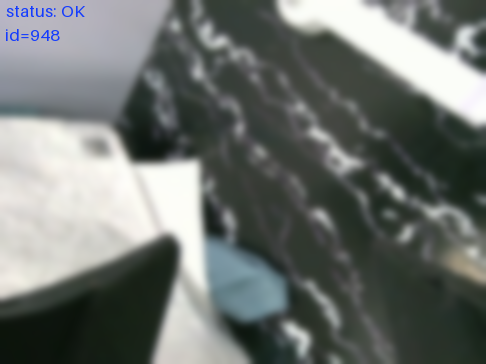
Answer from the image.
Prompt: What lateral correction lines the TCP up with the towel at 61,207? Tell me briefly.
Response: Estimate: 22 cm to the left.

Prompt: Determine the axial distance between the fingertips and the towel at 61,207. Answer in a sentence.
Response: The towel at 61,207 is 13 cm ahead.

